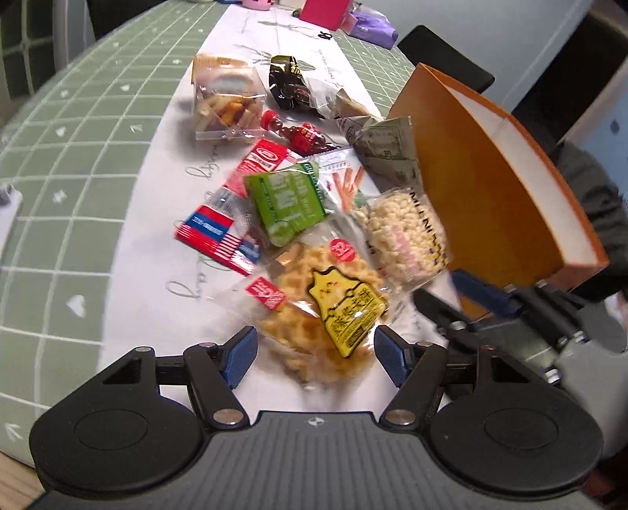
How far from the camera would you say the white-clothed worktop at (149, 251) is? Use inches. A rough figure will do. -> around 7 in
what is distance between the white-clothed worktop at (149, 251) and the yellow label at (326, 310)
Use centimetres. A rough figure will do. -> around 13 cm
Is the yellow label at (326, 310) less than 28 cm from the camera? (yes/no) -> yes
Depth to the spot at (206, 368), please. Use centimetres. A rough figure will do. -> around 8 cm
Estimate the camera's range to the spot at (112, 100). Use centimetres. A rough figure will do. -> around 24 cm
